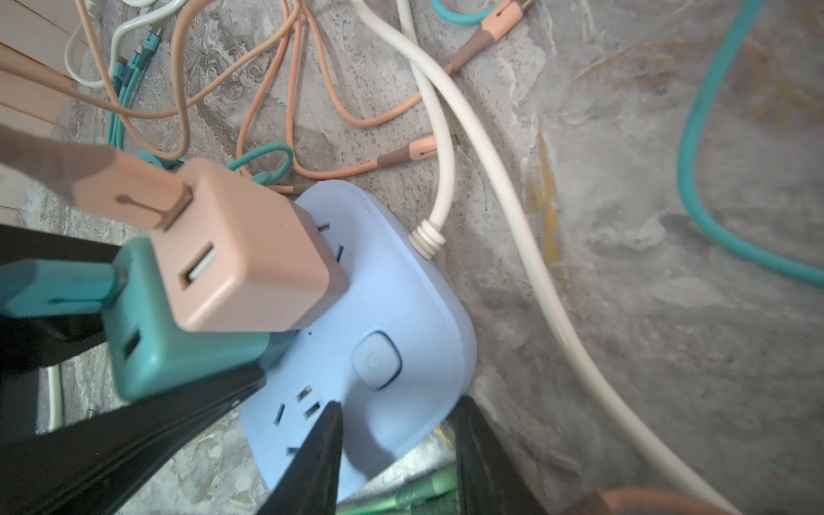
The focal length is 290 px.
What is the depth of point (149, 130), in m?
0.247
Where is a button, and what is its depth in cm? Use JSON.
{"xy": [376, 360], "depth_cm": 9.7}
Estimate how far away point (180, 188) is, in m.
0.072
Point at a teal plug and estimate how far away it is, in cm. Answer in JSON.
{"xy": [161, 356], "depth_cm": 7.0}
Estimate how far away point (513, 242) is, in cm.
11.2
